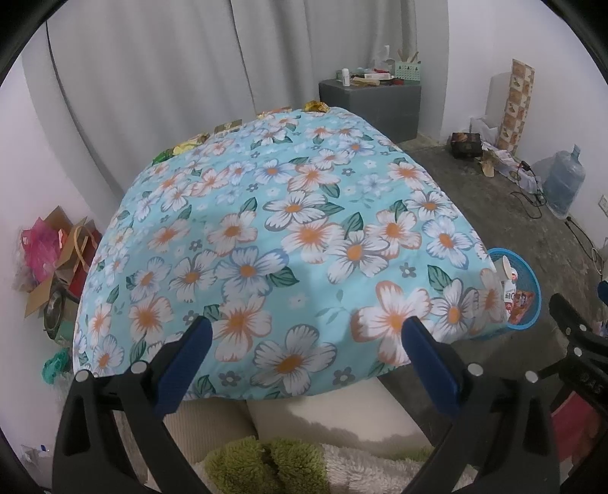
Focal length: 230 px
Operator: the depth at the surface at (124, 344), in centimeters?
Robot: 20.5 centimetres
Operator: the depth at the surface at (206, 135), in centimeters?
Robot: 51.8 centimetres
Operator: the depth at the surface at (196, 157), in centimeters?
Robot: 44.2 centimetres
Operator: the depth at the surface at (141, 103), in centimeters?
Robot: 73.6 centimetres
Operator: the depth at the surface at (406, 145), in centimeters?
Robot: 131.2 centimetres
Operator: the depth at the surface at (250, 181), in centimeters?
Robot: 34.5 centimetres
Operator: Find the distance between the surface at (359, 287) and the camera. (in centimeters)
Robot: 21.1 centimetres
